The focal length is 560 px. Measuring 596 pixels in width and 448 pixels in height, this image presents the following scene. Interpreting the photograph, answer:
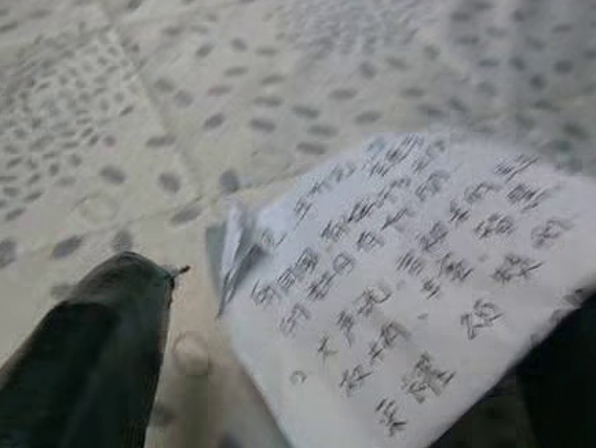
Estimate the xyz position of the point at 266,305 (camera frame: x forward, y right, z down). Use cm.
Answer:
(10.6, -0.6, 1.6)

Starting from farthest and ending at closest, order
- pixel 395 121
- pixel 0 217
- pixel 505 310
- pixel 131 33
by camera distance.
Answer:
pixel 131 33 > pixel 395 121 > pixel 0 217 > pixel 505 310

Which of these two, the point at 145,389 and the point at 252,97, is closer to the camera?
the point at 145,389

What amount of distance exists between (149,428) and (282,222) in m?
0.049

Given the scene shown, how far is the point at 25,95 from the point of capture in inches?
6.37

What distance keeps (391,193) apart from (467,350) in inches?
1.53

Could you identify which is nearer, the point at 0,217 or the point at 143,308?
the point at 143,308

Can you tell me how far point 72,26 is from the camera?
0.186 metres

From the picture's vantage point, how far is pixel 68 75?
169 millimetres

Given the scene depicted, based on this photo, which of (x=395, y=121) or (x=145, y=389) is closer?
(x=145, y=389)

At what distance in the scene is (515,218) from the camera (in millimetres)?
83

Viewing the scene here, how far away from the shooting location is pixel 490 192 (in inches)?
3.51

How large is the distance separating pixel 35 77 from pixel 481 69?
5.24 inches

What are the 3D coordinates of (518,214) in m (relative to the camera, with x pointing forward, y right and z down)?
(0.084, 0.033, -0.001)

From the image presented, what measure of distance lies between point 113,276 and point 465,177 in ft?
0.198

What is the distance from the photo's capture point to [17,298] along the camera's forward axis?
0.114m

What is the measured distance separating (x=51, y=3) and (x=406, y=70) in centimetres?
12.4

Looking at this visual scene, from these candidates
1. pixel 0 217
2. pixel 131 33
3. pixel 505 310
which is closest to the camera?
pixel 505 310

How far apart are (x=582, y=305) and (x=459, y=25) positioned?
0.452 feet

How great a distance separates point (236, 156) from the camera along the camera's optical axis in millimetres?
145

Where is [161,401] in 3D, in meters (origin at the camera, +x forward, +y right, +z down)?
(0.101, -0.025, 0.033)

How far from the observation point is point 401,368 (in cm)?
7.9

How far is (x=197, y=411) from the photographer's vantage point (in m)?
0.098
